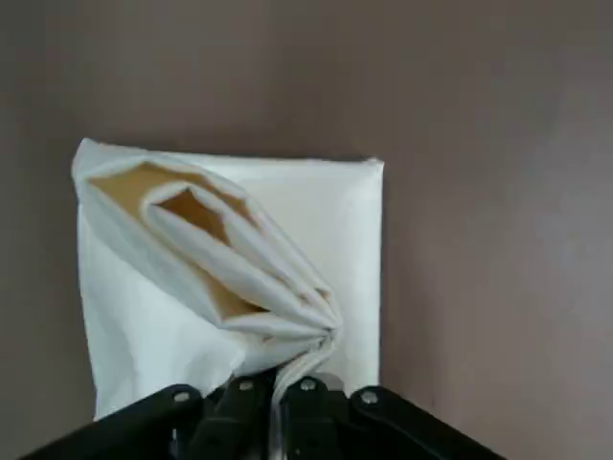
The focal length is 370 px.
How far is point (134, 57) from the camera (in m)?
0.196
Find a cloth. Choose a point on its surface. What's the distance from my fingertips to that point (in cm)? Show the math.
Where the fingertips would meet: pixel (288, 355), depth ≈ 15.6 cm
Cloth: pixel (156, 335), depth ≈ 16.9 cm
Ahead = object depth - fingertip depth = 16.9 - 15.6 = 1.3 cm
Right of the fingertips ≈ -6.1 cm
Down from the fingertips ≈ -0.5 cm
Total distance = sqrt(ahead^2 + right^2 + down^2) = sqrt(1.3^2 + (-6.1)^2 + (-0.5)^2) = 6.3 cm
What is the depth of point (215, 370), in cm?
16.0
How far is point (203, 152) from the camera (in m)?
0.205
